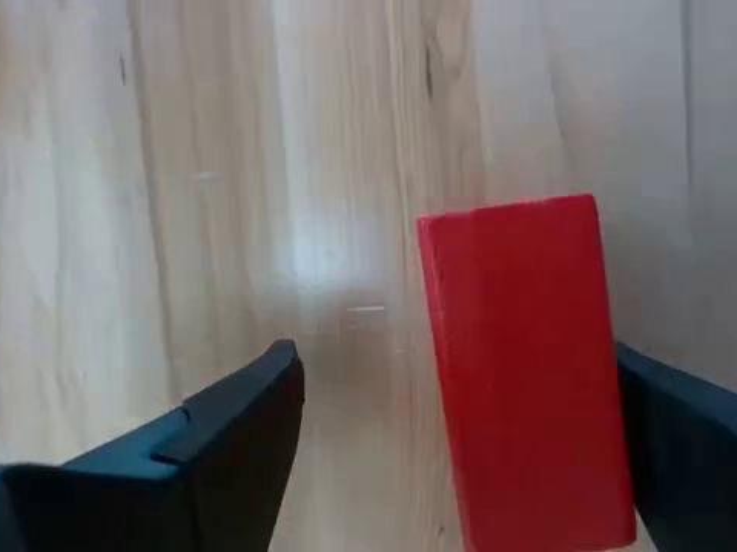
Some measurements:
### How far is pixel [77, 36] from me, looking through this camera? [centimeters]
About 11.9 cm from the camera.

### From where this photo was taken, how far away is pixel [120, 246]? [centimeters]
The camera is 12.1 cm from pixel [120, 246].

### How far does the camera sit from pixel [676, 74]? [centimeters]
10.1 cm, roughly.

### Now determine: pixel [132, 298] or pixel [585, 525], which is farther from the camera?
My answer is pixel [132, 298].

### Say whether pixel [60, 310] is located less than 7.5 cm from the camera that shot this.
No

### Where along the depth axis is pixel [244, 267], counting from the camera? [centimeters]
It's roughly 11.7 cm from the lens.

